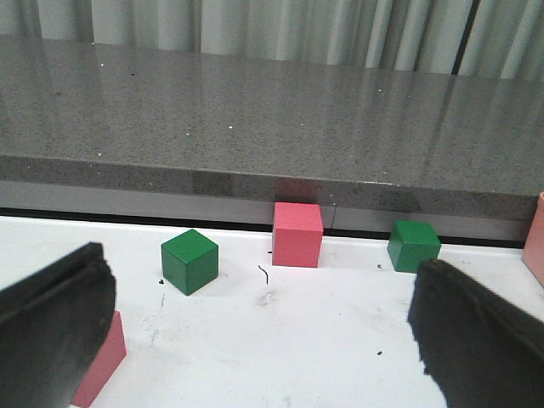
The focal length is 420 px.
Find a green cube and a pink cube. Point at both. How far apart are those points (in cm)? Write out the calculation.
Green cube: at (189, 254), depth ≈ 46.7 cm
Pink cube: at (297, 235), depth ≈ 50.9 cm
Difference in the image plane ≈ 12.4 cm
Depth difference = 50.9 − 46.7 = 4.2 cm
Straight-line distance = √(difference in the image plane² + depth difference²) = √(12.4² + 4.2²) = 13.1 cm
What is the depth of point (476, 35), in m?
1.067
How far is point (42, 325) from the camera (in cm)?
7.3
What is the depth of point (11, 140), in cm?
56.9
